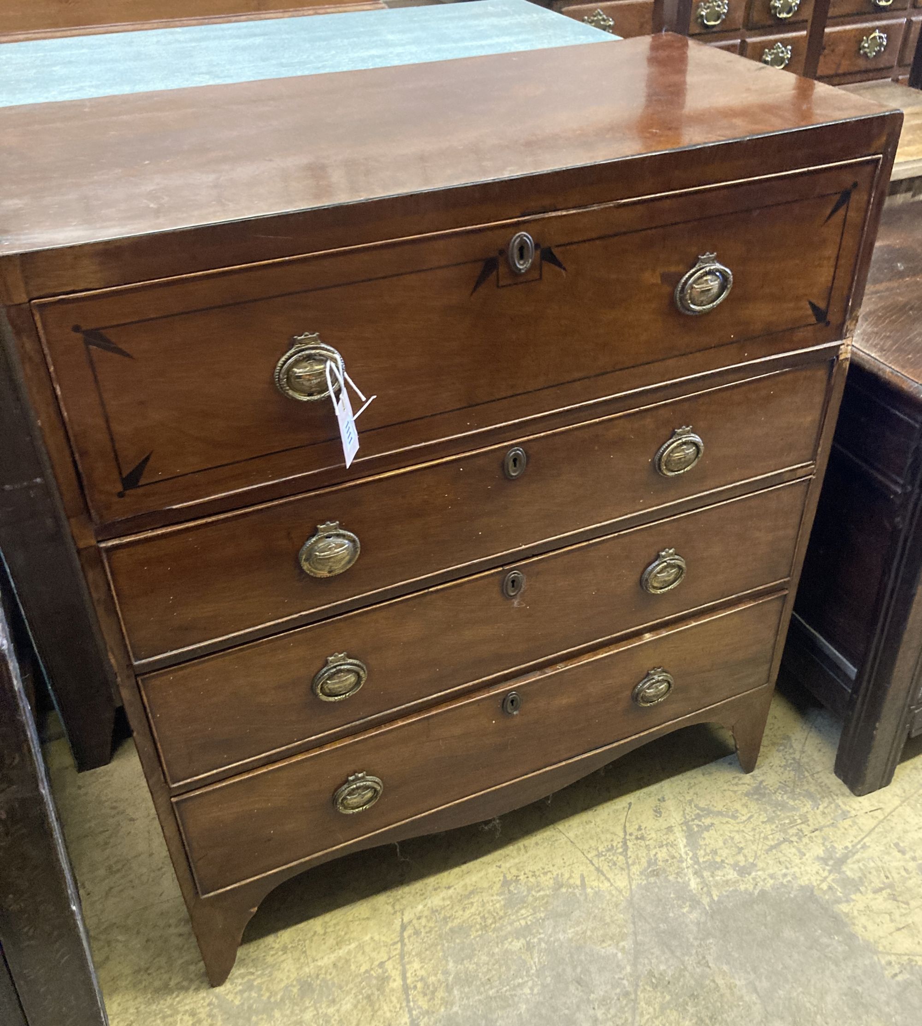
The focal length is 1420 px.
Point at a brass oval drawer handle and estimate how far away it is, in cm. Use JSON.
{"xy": [307, 369], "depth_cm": 140.8}
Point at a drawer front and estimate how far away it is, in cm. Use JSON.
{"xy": [429, 336], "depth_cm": 145.3}
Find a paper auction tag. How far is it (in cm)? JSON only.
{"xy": [345, 410], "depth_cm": 142.7}
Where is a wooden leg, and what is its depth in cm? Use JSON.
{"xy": [223, 928], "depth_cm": 181.2}
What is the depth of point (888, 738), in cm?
204.8
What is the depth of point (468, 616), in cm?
170.0
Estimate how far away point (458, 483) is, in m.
1.574
